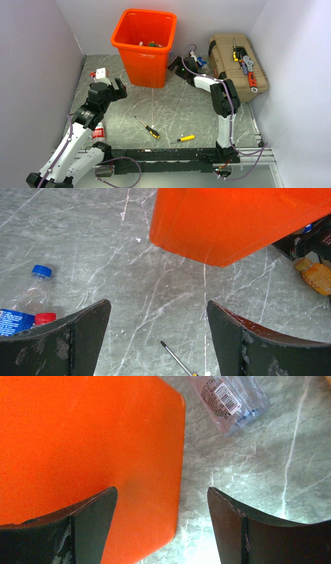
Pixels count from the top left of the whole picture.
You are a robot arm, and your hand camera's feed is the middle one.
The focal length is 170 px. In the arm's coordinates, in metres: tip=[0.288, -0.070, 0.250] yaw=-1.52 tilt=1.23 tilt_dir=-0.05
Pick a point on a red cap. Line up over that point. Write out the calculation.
Red cap: pixel (44, 318)
Going straight down, the gripper lands at: (133, 325)
Gap right in the picture: about -0.158 m
Gap up in the picture: about 0.003 m
Picture right, in the arm's axes = (cos(yaw), sin(yaw)) = (cos(-1.52), sin(-1.52)) = (0.051, -0.999)
Picture up, in the arm's axes = (-sin(yaw), cos(yaw)) = (0.999, 0.051)
Move = gap right * picture right + gap up * picture up = -0.158 * (0.051, -0.999) + 0.003 * (0.999, 0.051) = (-0.005, 0.158) m
Target = tip + move = (0.288, -0.070) + (-0.005, 0.158) = (0.283, 0.088) m
Length of the move = sqrt((-0.005)^2 + 0.158^2) = 0.158 m
Lined up to begin with (within 0.02 m)? 0.158 >= 0.02, so no
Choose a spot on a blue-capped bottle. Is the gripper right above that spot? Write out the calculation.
Blue-capped bottle: pixel (36, 290)
Going straight down, the gripper lands at: (133, 325)
Gap right in the picture: about -0.196 m
Gap up in the picture: about 0.060 m
Picture right, in the arm's axes = (cos(yaw), sin(yaw)) = (cos(-1.52), sin(-1.52)) = (0.051, -0.999)
Picture up, in the arm's axes = (-sin(yaw), cos(yaw)) = (0.999, 0.051)
Move = gap right * picture right + gap up * picture up = -0.196 * (0.051, -0.999) + 0.060 * (0.999, 0.051) = (0.050, 0.199) m
Target = tip + move = (0.288, -0.070) + (0.050, 0.199) = (0.338, 0.129) m
Length of the move = sqrt(0.050^2 + 0.199^2) = 0.205 m
Lined up (within 0.02 m)? 0.205 >= 0.02, so no
